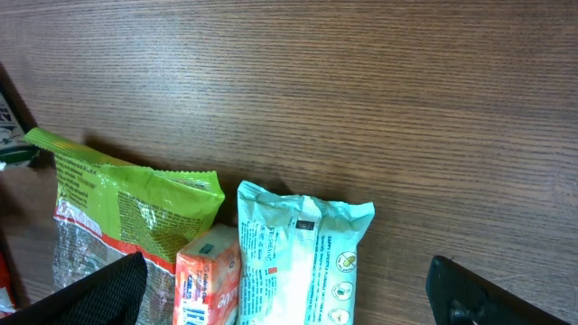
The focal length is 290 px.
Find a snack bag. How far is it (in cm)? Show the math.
Pixel: (302, 231)
Edge pixels: (241, 253), (356, 253)
Size in pixels = 356 − 241 = 115 px
True size ≈ 6.7 cm
Distance = focal length × true size / size in pixels = 290 × 6.7 / 115 = 16.9 cm
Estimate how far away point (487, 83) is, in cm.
15.9
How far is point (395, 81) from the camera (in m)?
0.170
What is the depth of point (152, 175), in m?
0.174
